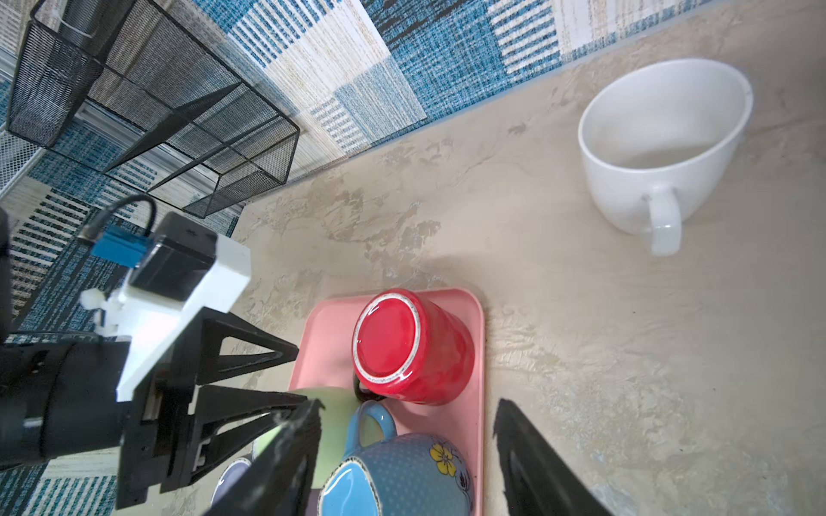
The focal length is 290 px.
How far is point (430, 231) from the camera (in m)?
0.381
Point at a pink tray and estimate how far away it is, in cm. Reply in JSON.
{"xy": [322, 368], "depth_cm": 38.4}
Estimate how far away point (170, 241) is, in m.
0.136
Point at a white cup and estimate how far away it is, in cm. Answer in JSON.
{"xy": [664, 124], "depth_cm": 22.0}
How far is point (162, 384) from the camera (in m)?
0.165
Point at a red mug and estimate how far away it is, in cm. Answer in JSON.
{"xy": [411, 339], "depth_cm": 22.9}
